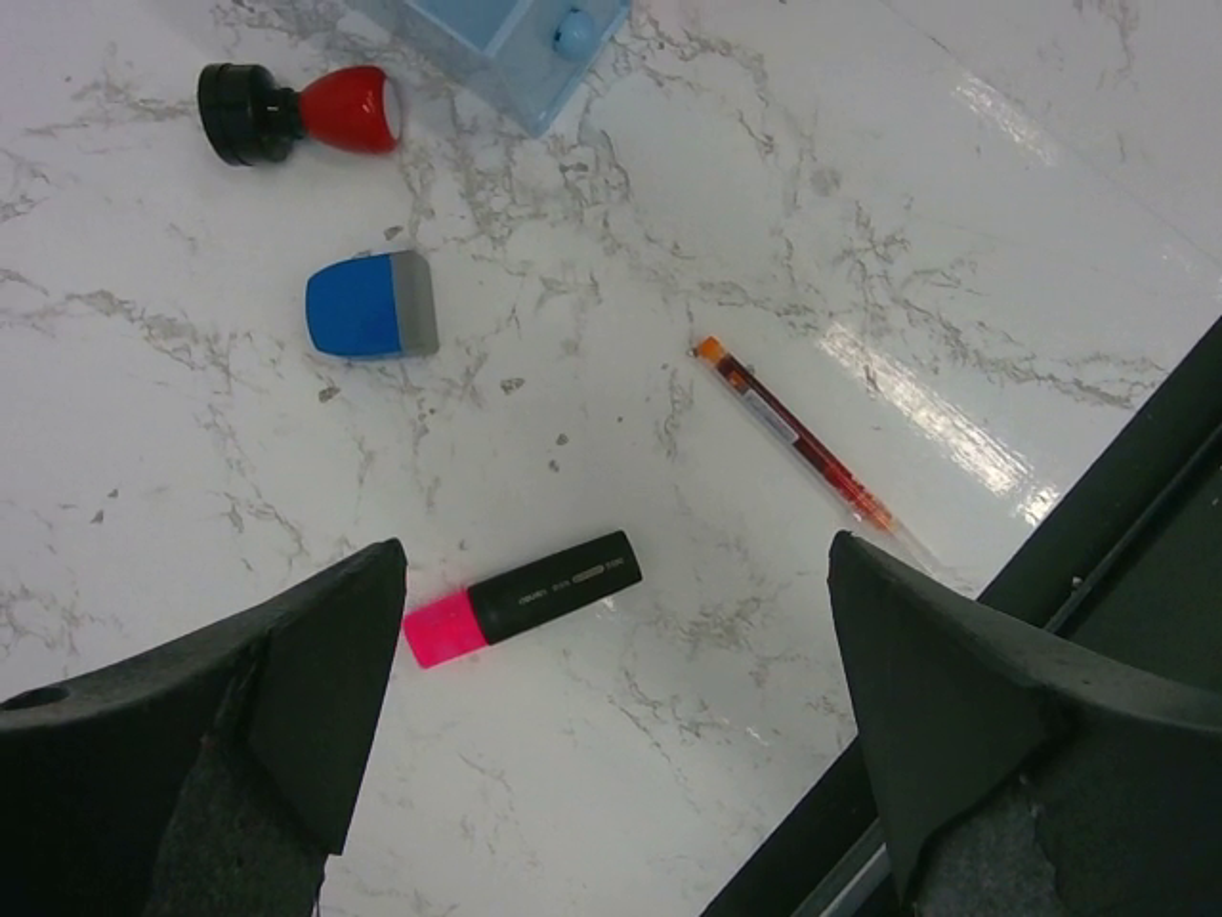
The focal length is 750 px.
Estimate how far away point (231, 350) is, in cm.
34.6
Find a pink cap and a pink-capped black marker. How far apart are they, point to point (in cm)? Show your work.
Pink cap: pixel (443, 631), depth ≈ 32.2 cm
Pink-capped black marker: pixel (537, 593), depth ≈ 32.0 cm
Difference across the image ≈ 4.4 cm
Depth difference = 32.2 - 32.0 = 0.2 cm
Total distance = sqrt(difference across the image^2 + depth difference^2) = sqrt(4.4^2 + 0.2^2) = 4.4 cm
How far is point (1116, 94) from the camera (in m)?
0.323
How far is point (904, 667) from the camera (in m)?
0.109
